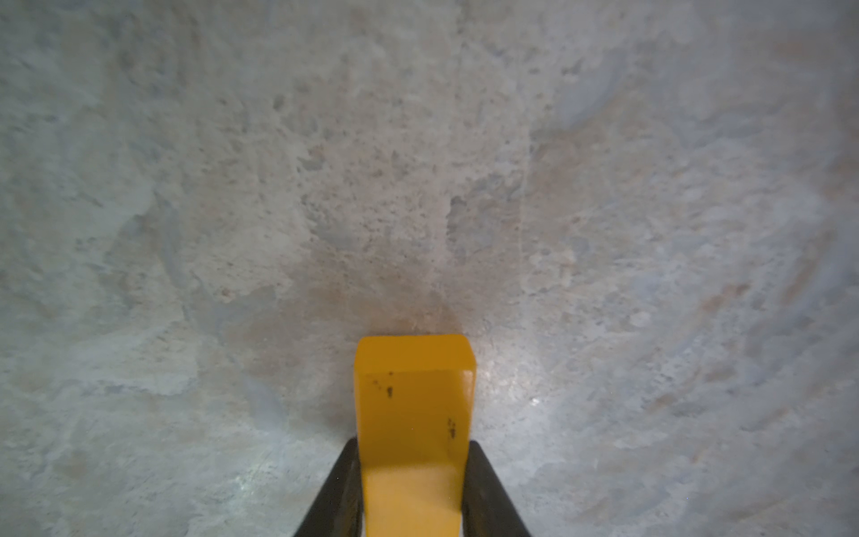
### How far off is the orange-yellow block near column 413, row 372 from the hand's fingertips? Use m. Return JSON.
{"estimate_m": 0.04}

